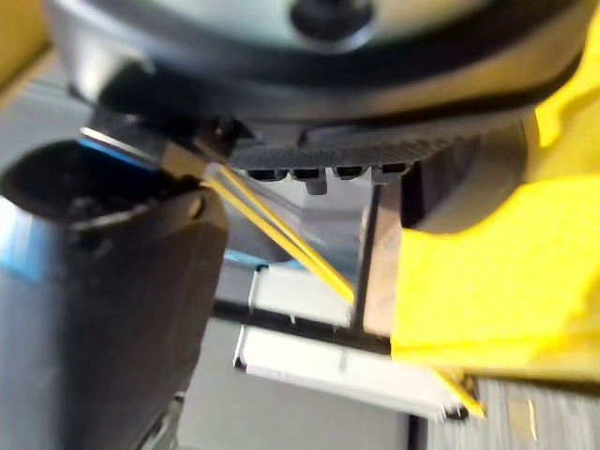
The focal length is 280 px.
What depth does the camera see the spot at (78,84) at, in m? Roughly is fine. Somewhere near 0.05 meters.
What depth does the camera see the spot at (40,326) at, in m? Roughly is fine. Somewhere near 0.04 meters.
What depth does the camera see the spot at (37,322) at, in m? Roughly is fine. Somewhere near 0.04 meters.
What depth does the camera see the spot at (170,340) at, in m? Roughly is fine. Somewhere near 0.06 meters.
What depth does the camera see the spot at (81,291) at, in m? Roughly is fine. Somewhere near 0.04 meters.
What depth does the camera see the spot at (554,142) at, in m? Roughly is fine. Somewhere near 0.16 meters.
